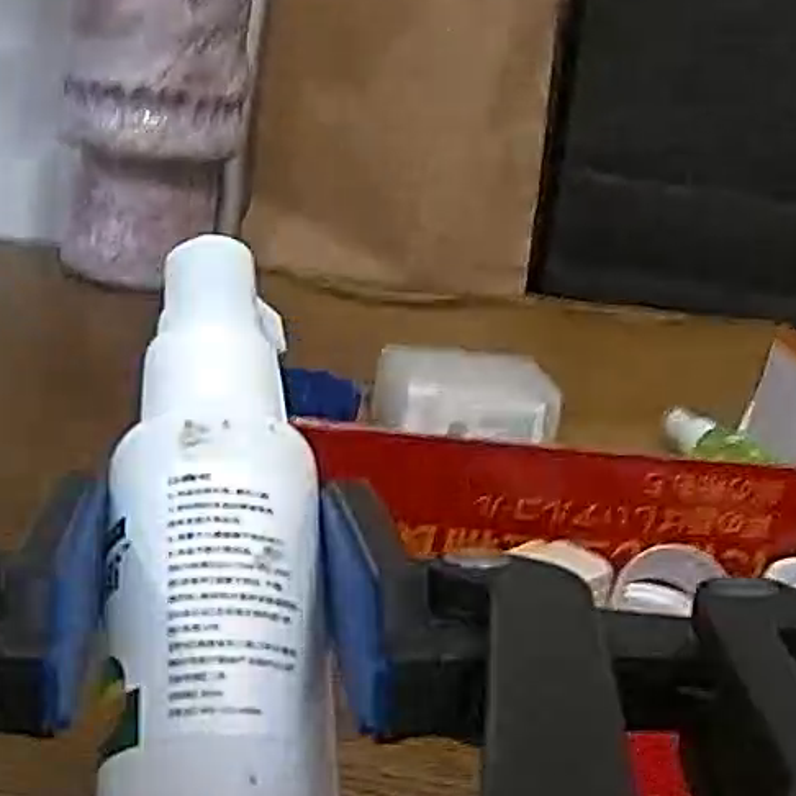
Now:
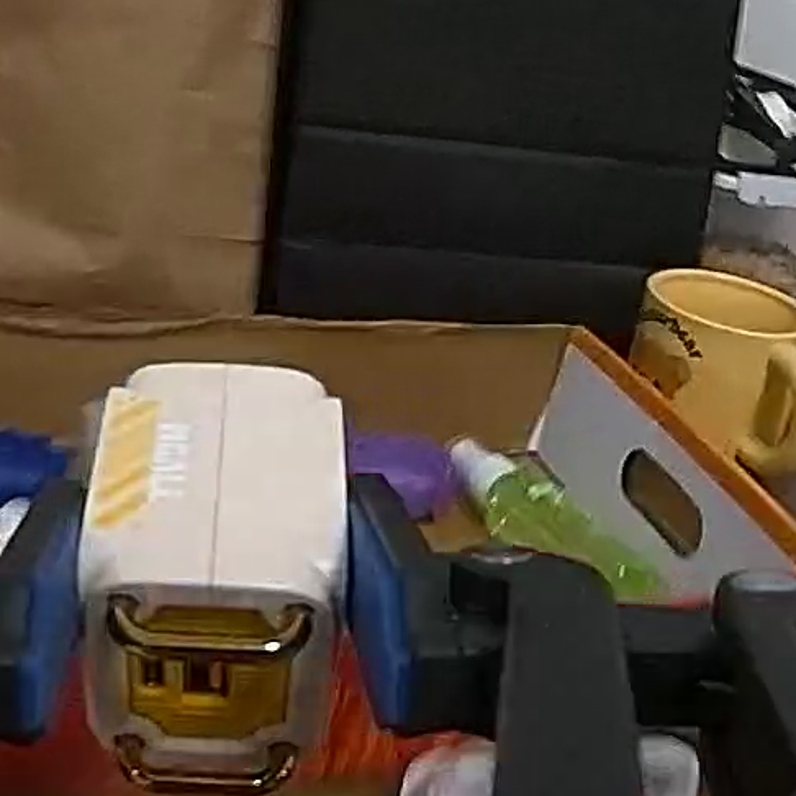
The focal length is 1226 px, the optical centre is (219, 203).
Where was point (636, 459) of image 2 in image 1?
out of view
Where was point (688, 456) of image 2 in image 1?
out of view
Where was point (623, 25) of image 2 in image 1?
out of view
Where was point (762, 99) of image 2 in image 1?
out of view
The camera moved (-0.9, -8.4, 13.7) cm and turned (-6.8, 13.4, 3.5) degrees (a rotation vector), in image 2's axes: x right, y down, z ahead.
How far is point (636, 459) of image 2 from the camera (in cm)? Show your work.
Match in image 1: out of view, so can't triangulate
Depth by eye ≈ 49.9 cm
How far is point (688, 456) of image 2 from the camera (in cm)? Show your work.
Match in image 1: out of view, so can't triangulate
Depth by eye ≈ 46.2 cm
